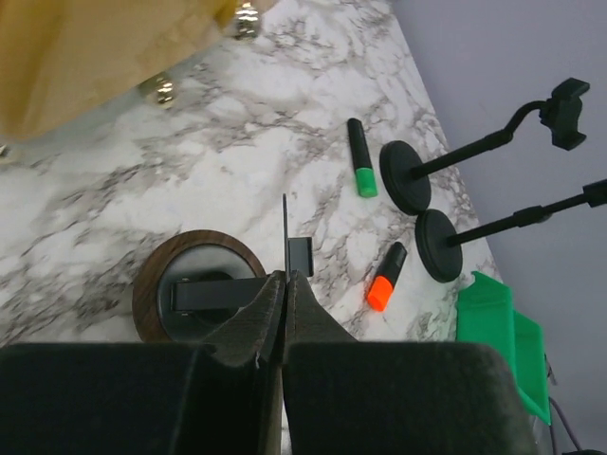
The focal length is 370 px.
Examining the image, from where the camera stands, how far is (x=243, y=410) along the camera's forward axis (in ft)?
0.18

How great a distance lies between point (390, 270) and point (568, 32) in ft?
1.64

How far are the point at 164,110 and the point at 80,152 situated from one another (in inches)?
3.08

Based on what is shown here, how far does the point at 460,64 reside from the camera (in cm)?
68.8

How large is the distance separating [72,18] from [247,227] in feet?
0.77

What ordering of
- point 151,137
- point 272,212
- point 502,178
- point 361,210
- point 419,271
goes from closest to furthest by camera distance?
point 151,137 < point 272,212 < point 361,210 < point 419,271 < point 502,178

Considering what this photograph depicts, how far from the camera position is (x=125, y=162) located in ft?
0.87

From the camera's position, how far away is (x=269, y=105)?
38.7 cm

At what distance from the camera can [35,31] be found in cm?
9.5

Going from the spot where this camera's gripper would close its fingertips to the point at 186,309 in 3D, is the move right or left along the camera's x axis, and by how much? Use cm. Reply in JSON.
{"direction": "left", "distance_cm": 6.1}

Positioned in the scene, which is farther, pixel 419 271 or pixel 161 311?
pixel 419 271

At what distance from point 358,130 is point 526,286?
505mm

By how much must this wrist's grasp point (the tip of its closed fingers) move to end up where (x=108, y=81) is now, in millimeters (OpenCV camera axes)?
(-74, -80, 0)

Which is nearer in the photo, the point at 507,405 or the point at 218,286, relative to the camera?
the point at 507,405

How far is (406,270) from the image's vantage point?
0.49 metres

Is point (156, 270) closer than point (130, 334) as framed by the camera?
Yes

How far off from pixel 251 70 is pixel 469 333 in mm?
441

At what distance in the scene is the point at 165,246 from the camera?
0.733ft

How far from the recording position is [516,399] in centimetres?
3.2

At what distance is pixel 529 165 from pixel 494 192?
0.08 meters

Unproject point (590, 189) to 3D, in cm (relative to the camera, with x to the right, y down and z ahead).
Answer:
(32.3, -4.9, 41.8)

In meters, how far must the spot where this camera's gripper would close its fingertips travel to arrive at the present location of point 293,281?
0.02

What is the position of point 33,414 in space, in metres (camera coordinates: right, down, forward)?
(-0.023, 0.015, 0.030)

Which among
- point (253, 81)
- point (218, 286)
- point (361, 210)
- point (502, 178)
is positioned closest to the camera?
point (218, 286)

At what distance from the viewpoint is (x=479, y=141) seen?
46.1 centimetres

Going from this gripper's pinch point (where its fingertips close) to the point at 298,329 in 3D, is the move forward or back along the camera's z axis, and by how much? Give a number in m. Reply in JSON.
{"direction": "back", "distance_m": 0.062}

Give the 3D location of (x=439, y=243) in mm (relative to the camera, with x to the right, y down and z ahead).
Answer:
(192, 16, 535)
